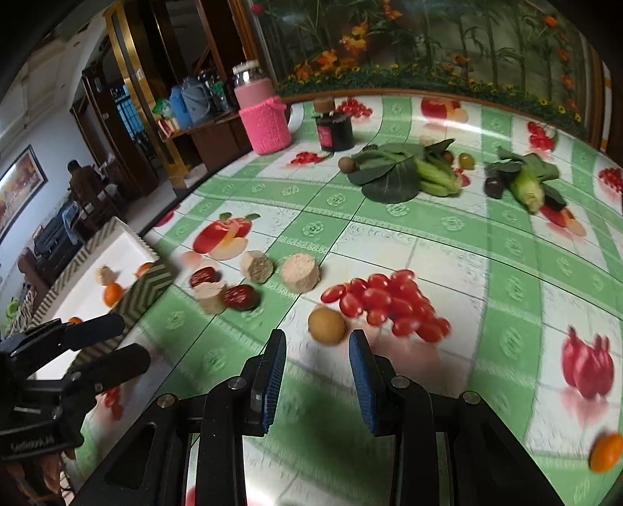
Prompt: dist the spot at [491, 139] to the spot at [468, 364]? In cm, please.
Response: About 39.6 cm

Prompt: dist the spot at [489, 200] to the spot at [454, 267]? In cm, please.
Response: About 12.8 cm

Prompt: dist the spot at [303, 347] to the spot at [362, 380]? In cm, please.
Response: About 7.9 cm

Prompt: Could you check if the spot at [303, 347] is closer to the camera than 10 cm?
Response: No

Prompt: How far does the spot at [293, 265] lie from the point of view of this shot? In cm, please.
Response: About 18.3 cm

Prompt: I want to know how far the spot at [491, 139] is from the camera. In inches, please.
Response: About 11.0 in

